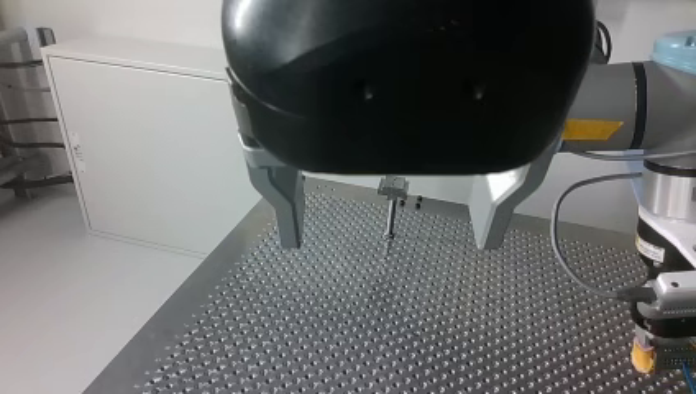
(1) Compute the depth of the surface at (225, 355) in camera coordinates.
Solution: The surface at (225, 355) sits about 595 millimeters away.
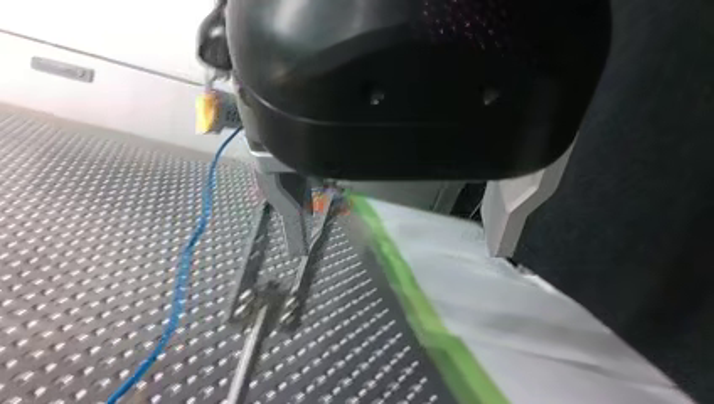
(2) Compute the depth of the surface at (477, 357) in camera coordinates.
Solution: The surface at (477, 357) sits about 474 millimeters away.
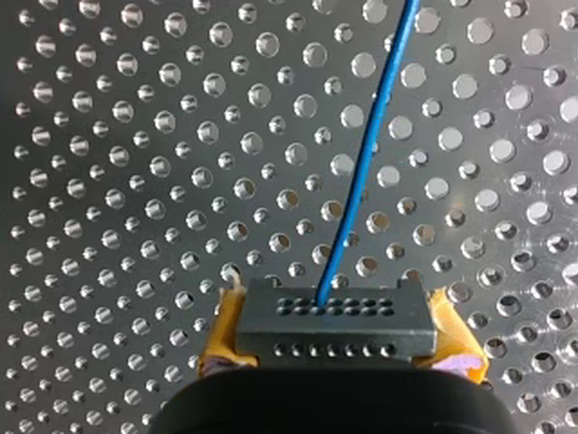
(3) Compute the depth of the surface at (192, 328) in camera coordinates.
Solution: The surface at (192, 328) sits about 263 millimeters away.
